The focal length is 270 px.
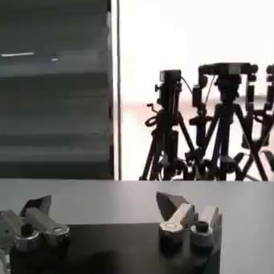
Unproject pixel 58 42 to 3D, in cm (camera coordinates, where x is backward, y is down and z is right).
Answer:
(-138.6, -50.0, -41.6)

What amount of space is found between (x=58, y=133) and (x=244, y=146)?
944 mm

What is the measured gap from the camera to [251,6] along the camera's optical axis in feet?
5.109

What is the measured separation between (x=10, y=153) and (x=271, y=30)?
1.526 metres

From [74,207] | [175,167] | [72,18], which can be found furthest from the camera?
[72,18]

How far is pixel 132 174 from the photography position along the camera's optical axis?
5.250 feet

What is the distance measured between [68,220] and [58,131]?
1054mm

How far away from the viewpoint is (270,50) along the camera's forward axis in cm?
161.3

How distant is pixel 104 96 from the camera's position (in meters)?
1.401

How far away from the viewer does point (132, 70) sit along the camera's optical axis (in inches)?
60.86

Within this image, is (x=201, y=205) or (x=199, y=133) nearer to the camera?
(x=201, y=205)

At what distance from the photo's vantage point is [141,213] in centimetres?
46.9

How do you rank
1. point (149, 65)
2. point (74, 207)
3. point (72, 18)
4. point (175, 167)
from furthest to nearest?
point (149, 65) > point (72, 18) > point (175, 167) > point (74, 207)

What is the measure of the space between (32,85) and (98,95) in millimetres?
361

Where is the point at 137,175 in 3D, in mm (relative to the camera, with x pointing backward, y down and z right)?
(-1589, 229, 0)

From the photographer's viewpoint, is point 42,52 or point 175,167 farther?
point 42,52

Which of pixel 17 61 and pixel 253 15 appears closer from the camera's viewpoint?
pixel 17 61

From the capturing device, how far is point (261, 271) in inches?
13.22

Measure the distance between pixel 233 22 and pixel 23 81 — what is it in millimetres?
1198

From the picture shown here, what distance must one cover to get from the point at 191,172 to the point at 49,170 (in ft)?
2.459

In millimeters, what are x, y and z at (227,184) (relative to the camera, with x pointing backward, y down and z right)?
(-611, 104, 194)

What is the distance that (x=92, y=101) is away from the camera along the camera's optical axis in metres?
1.403

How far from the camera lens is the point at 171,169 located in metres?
1.117
